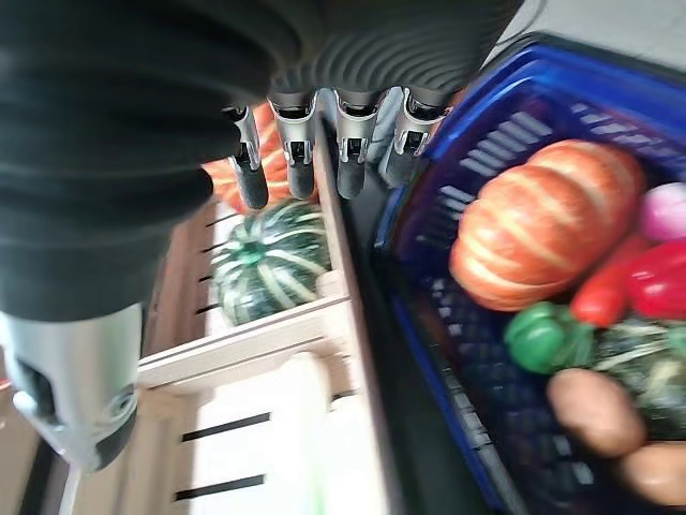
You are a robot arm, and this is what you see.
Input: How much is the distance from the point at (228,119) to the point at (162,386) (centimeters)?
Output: approx. 57.7 centimeters
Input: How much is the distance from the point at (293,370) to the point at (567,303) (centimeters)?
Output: approx. 37.4 centimeters
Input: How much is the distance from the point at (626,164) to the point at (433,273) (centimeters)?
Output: approx. 26.0 centimeters
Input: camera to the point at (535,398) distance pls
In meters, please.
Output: approx. 0.417 meters
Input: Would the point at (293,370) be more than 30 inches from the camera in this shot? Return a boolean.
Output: false
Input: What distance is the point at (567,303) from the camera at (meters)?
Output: approx. 0.444 meters
